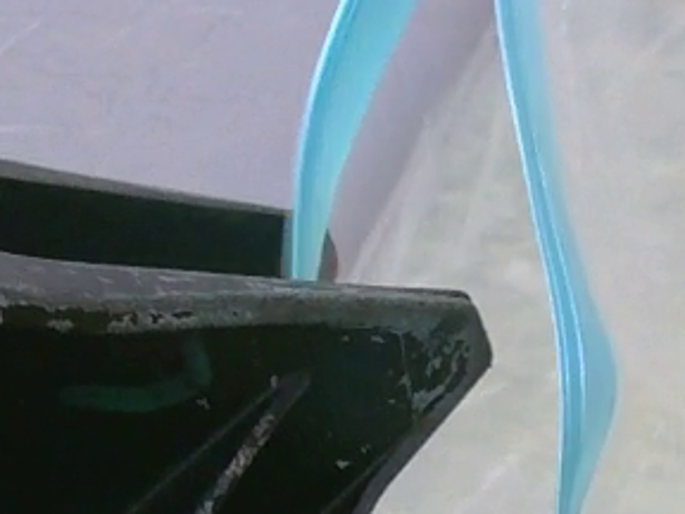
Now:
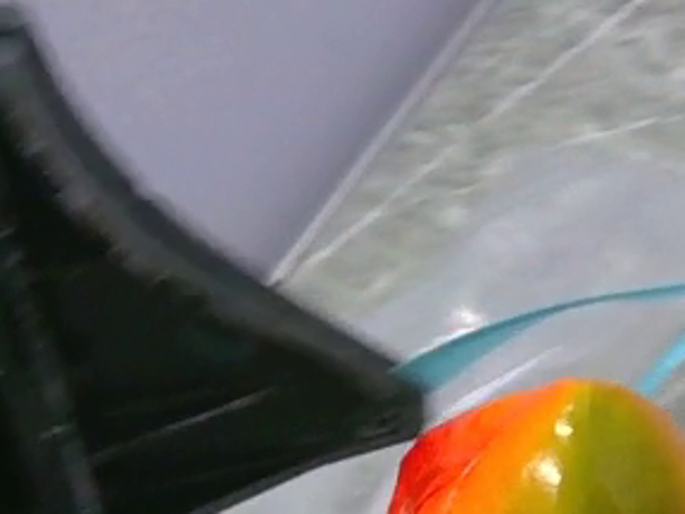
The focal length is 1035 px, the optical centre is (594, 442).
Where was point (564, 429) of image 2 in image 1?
moved
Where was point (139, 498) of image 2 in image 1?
moved
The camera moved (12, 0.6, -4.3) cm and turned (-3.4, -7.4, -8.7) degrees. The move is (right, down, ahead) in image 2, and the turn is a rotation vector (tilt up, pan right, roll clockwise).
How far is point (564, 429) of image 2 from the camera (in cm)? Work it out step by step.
Match in image 1: it moved, so can't triangulate
Depth by eye ≈ 11.7 cm
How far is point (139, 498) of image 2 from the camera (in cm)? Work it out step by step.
Match in image 1: it moved, so can't triangulate
Depth by eye ≈ 22.2 cm
